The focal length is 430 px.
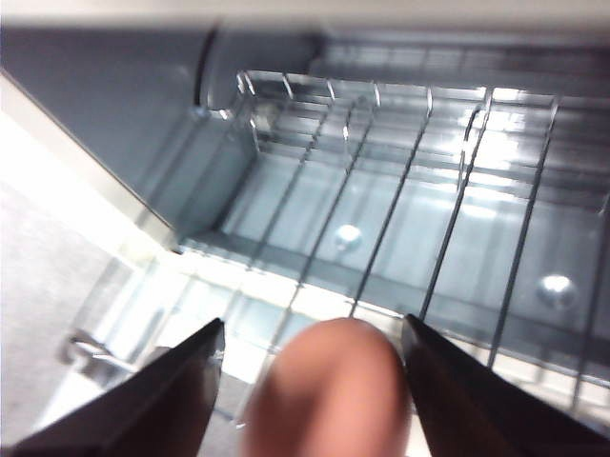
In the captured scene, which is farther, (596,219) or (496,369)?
(596,219)

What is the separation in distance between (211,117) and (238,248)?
75 mm

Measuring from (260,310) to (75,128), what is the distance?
11.8 centimetres

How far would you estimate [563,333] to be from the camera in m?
0.173

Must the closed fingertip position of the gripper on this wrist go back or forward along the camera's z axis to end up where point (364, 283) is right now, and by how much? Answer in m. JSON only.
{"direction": "forward", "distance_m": 0.078}

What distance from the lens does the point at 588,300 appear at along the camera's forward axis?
0.177 metres

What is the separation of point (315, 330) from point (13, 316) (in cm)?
28.2

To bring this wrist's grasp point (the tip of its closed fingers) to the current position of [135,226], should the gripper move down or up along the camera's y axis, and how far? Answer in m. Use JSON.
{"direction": "up", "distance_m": 0.030}

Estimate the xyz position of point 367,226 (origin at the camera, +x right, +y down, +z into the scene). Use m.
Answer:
(0.029, -0.001, 0.229)

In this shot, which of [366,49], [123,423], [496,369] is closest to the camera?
[123,423]

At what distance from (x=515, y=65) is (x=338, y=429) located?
0.240m

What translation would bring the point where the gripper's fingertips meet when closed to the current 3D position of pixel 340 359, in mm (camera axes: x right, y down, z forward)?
(6, 2, -21)

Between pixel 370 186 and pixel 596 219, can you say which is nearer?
pixel 596 219

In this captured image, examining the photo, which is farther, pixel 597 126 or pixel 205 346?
pixel 597 126

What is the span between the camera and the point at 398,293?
0.662ft

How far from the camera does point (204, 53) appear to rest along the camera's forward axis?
0.229 metres

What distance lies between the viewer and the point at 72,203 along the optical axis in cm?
18.8

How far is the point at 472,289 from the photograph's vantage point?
0.195 metres

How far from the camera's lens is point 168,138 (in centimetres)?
21.8

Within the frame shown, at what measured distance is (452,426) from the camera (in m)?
0.088

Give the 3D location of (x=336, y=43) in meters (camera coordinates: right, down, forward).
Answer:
(0.017, -0.127, 0.298)

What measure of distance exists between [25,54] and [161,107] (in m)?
0.065

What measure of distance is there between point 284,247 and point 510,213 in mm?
115

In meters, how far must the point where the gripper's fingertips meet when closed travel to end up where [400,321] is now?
0.069

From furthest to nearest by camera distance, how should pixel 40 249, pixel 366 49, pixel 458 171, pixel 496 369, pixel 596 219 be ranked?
pixel 40 249, pixel 366 49, pixel 458 171, pixel 596 219, pixel 496 369

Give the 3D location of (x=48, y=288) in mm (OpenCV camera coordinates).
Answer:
(-186, 44, 304)

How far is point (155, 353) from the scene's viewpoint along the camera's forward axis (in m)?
0.249
